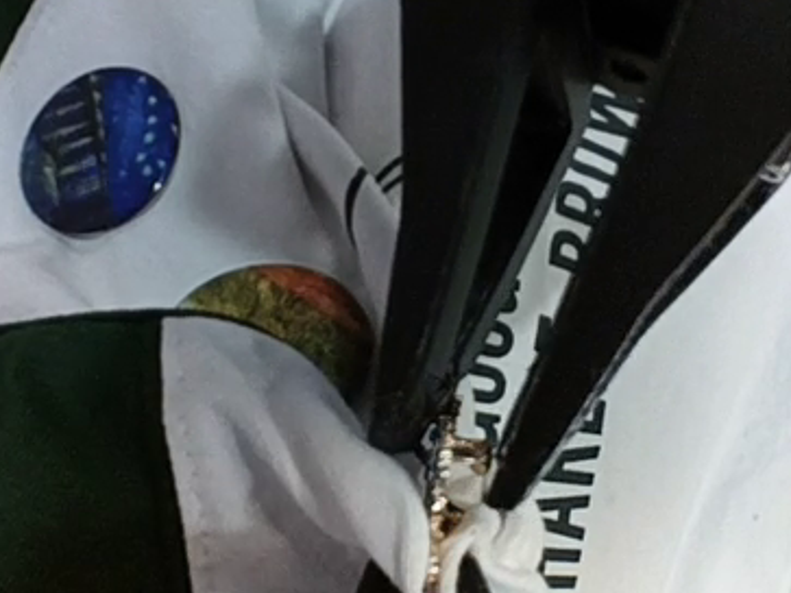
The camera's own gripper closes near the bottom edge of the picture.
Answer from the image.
Image up/down needed from the gripper axis for the small gold brooch seen at column 443, row 517 = Up
